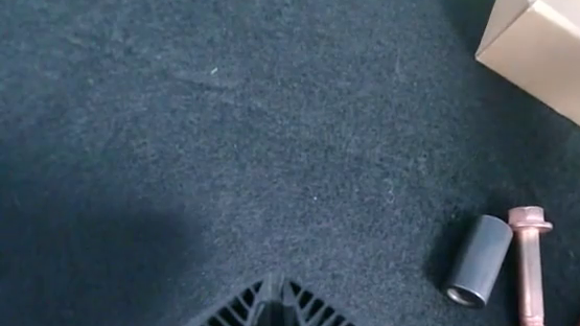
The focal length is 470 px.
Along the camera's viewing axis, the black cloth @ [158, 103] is 16.8 centimeters out.
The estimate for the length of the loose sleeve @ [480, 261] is 3.7 centimeters.
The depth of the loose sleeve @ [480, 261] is 17.8 centimeters.
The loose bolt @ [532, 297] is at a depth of 18.4 centimeters.
